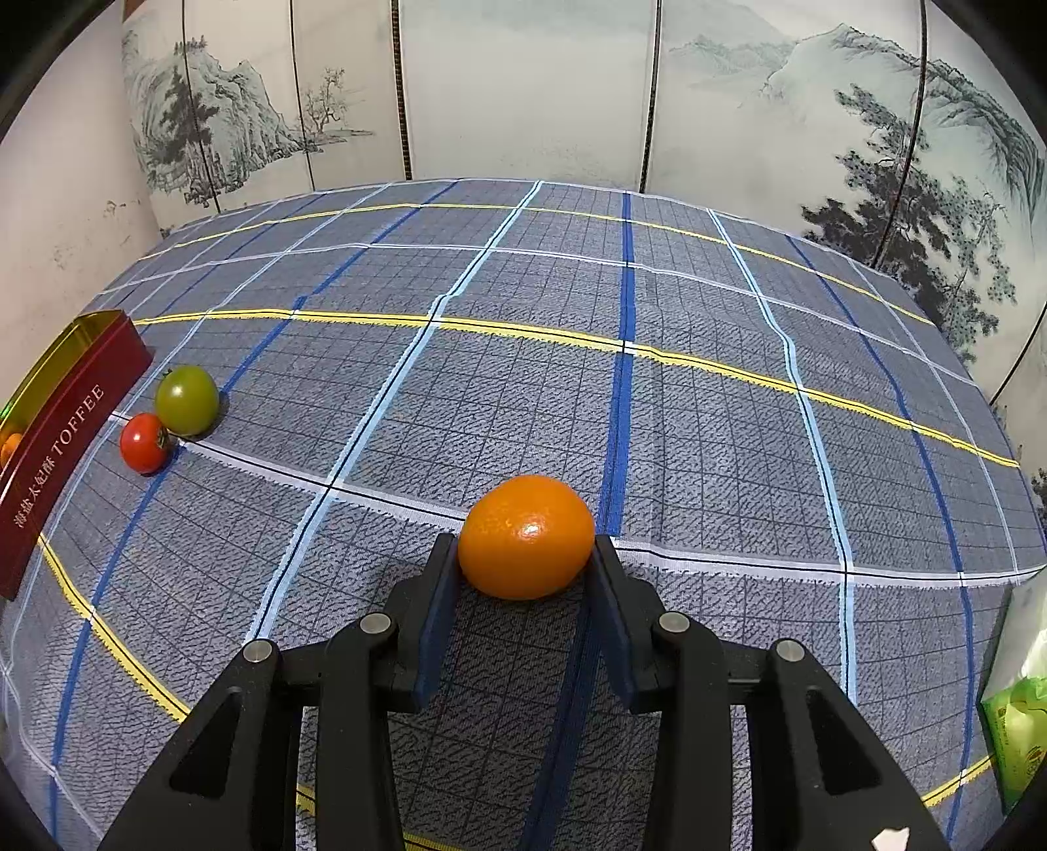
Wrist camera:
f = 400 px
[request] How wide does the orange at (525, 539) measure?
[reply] about 3.4 centimeters
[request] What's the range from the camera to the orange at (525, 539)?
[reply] about 9.9 centimeters
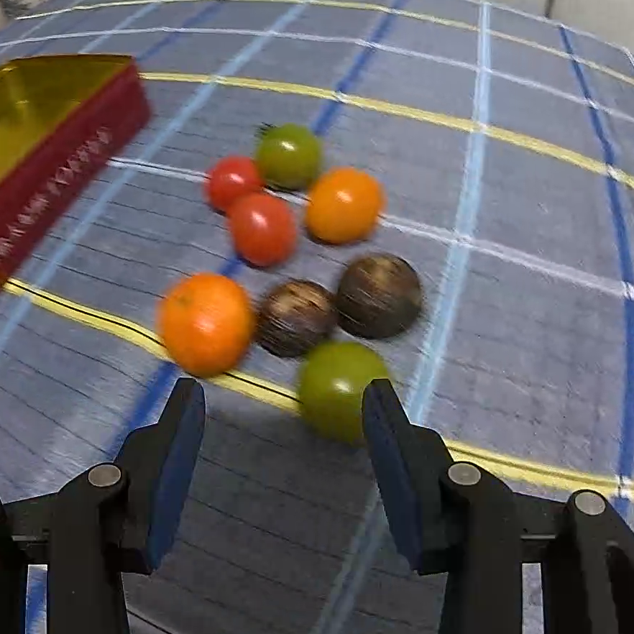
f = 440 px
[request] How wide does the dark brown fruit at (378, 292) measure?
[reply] about 3.6 centimeters
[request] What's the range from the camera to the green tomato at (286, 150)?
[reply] about 22.4 centimeters
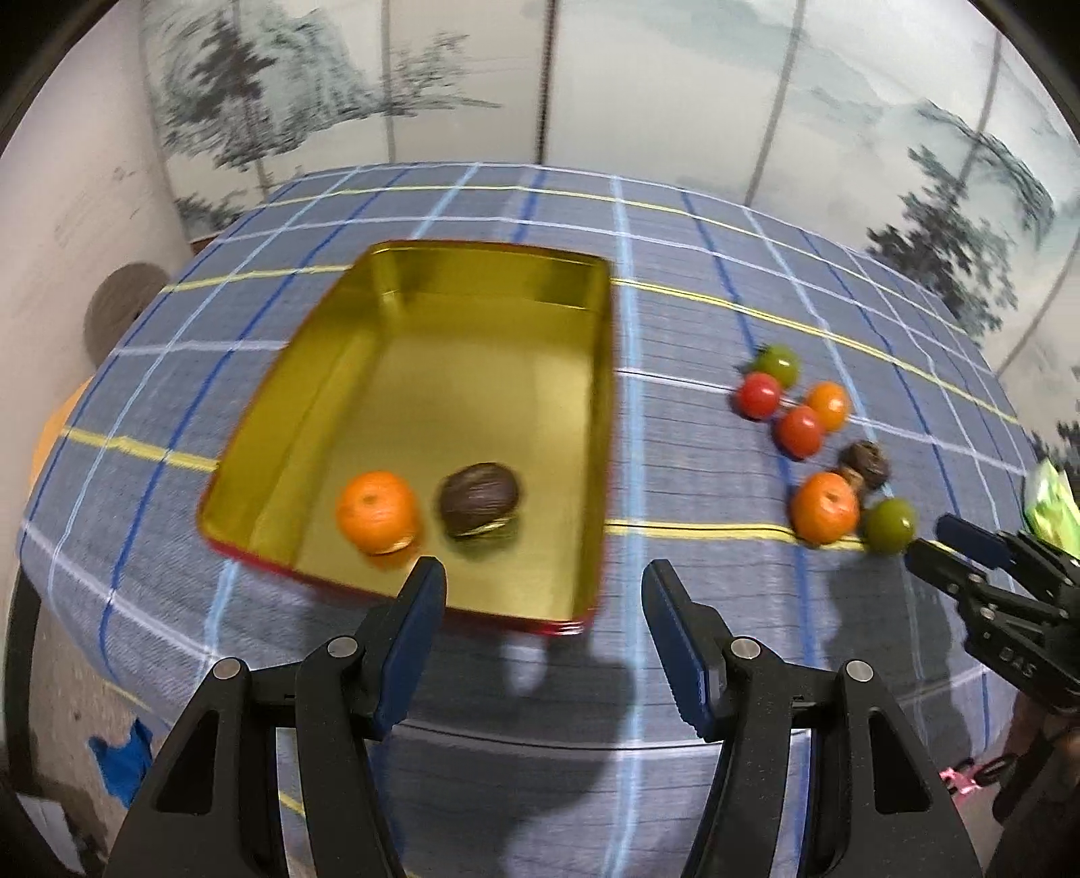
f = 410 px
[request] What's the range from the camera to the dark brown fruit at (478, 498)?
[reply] about 17.5 centimeters
